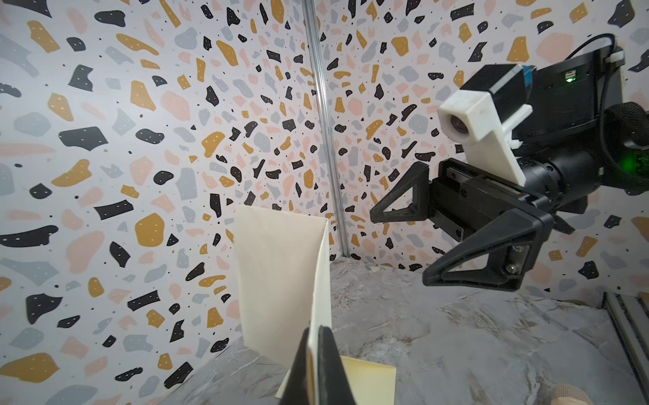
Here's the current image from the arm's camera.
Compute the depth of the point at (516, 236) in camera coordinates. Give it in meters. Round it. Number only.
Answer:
0.15
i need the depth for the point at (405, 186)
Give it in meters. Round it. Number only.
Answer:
0.24
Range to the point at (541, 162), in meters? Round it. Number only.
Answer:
0.21
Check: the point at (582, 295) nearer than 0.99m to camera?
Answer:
Yep.
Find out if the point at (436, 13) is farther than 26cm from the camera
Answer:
Yep.
